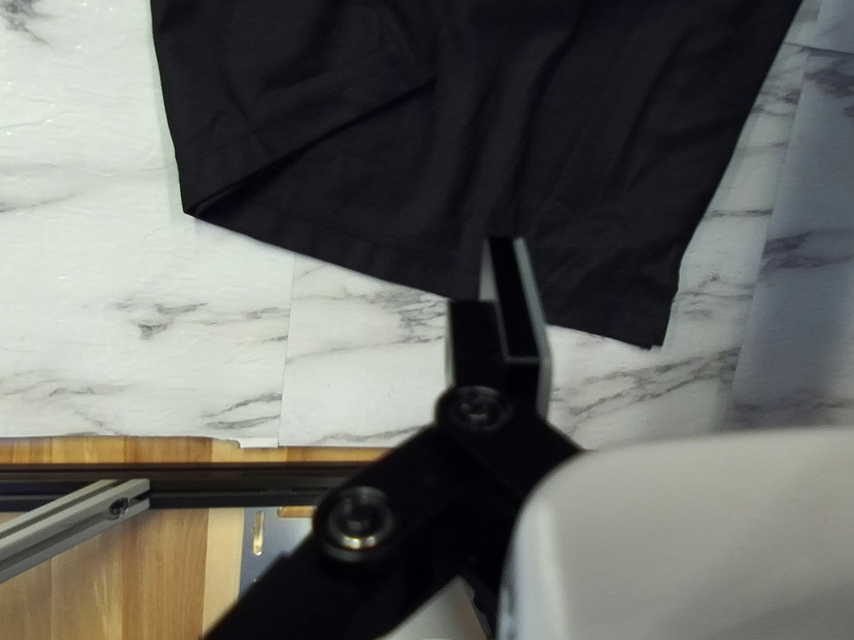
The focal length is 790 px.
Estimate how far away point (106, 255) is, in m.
0.432
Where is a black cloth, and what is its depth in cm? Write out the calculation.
Pixel: (468, 26)
Edge pixels: (164, 97), (754, 97)
Apparent span = 754 - 164 = 590 px
Real span ≈ 34.8 cm
Depth = focal length * real span / apparent span = 790 * 34.8 / 590 = 46.6 cm
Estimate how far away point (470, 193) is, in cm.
46.4
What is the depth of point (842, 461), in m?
0.077
